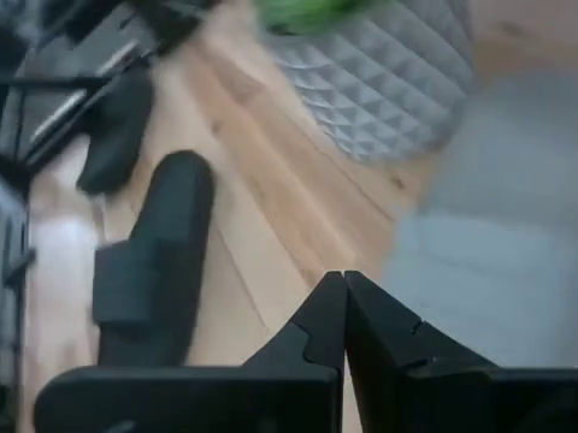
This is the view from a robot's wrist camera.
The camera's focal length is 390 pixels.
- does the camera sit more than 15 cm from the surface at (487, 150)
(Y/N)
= Y
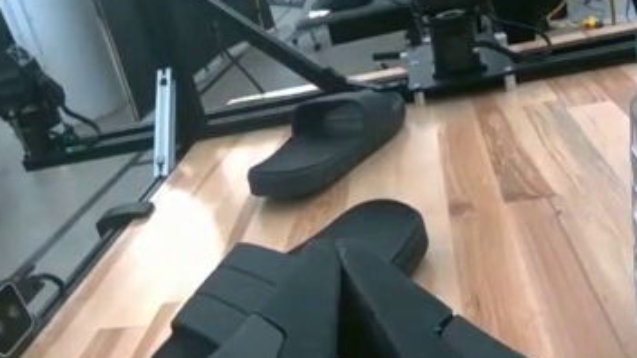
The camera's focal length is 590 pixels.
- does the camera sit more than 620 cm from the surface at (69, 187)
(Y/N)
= N
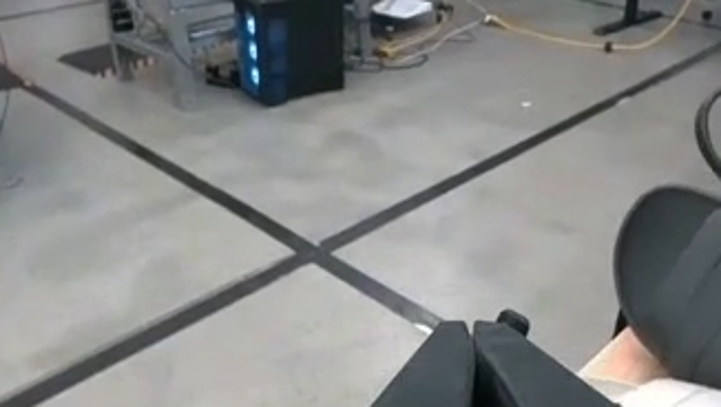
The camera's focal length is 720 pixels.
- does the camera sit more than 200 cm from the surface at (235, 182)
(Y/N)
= Y
